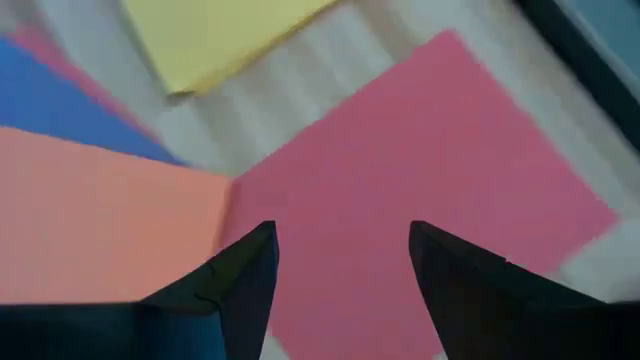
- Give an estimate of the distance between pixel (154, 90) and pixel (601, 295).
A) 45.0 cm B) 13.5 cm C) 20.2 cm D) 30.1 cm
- A)
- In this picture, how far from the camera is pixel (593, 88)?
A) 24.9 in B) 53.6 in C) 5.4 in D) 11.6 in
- D)
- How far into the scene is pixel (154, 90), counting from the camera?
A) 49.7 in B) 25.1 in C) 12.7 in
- C)
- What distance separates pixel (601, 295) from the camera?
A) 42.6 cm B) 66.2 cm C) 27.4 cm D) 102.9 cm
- C)
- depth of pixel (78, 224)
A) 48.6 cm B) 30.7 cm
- B)
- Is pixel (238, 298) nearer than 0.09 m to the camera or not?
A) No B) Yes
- B)
